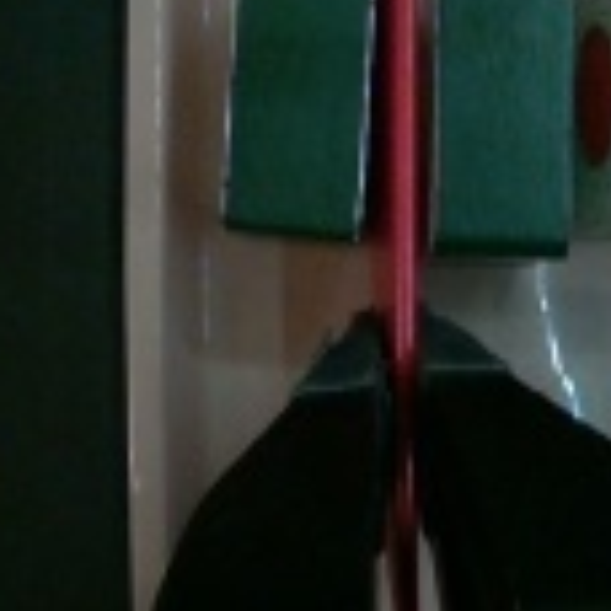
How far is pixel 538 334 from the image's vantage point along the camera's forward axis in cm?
19.2

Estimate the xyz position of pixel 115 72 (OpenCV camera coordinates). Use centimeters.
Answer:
(-4.3, -4.0, 19.3)

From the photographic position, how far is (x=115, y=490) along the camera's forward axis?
0.193m

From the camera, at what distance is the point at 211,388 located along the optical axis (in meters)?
0.188

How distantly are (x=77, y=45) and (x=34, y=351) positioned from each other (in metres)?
0.053

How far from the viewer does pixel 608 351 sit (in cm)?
19.3

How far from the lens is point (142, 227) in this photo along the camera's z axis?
0.178 metres

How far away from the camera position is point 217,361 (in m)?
0.189

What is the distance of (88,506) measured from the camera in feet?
0.635

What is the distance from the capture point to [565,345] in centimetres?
19.2

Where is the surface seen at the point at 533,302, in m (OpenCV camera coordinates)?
(0.053, 0.000, 0.192)

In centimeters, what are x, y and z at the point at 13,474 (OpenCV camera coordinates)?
(-6.5, 2.8, 19.3)

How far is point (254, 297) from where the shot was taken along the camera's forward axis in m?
0.190
